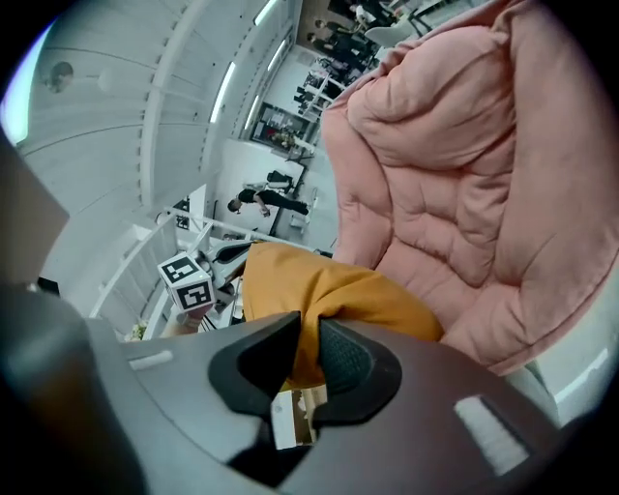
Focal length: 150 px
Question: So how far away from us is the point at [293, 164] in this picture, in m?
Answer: 4.268 meters

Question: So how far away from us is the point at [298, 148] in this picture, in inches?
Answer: 161.3 inches

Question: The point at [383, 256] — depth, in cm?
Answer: 55.4 centimeters

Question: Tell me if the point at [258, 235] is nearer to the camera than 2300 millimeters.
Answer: yep

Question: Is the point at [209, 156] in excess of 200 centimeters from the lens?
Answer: yep

